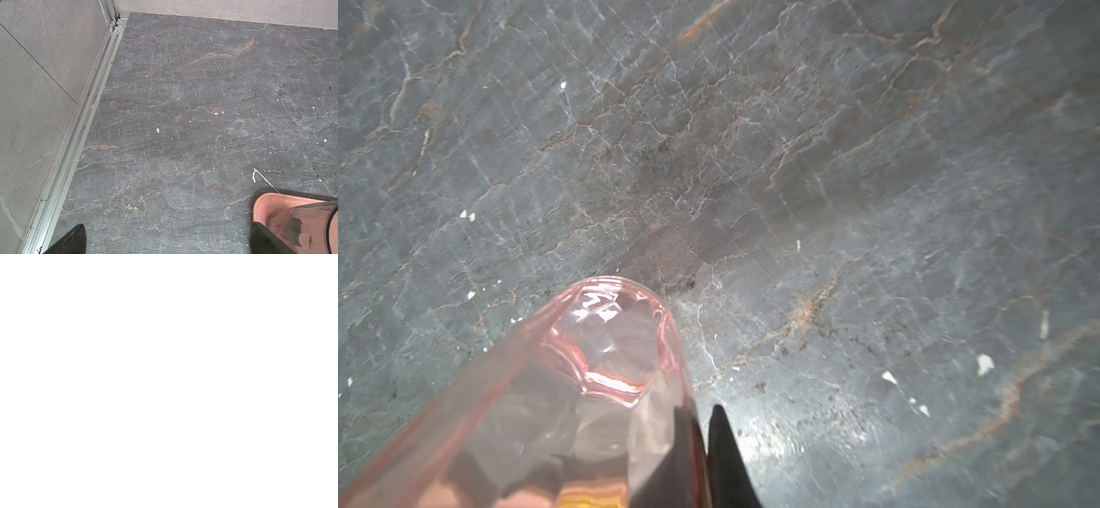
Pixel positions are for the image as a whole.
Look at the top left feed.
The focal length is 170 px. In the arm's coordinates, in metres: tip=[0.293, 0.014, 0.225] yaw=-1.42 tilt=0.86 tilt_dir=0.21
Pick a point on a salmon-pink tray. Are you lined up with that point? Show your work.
Salmon-pink tray: at (264, 204)
Going straight down, the gripper lands at: (174, 221)
Error right in the picture ≈ 0.158 m
Error up in the picture ≈ 0.024 m
Picture right, in the arm's axes = (cos(yaw), sin(yaw)) = (cos(-1.42), sin(-1.42)) = (0.150, -0.989)
Picture up, in the arm's axes = (-sin(yaw), cos(yaw)) = (0.989, 0.150)
Move = error right * picture right + error up * picture up = 0.158 * (0.150, -0.989) + 0.024 * (0.989, 0.150) = (0.047, -0.153) m
New position = tip + move = (0.293, 0.014) + (0.047, -0.153) = (0.340, -0.139) m
Length of the move = sqrt(0.047^2 + (-0.153)^2) = 0.160 m
Lined up (within 0.02 m)? 0.160 >= 0.02, so no
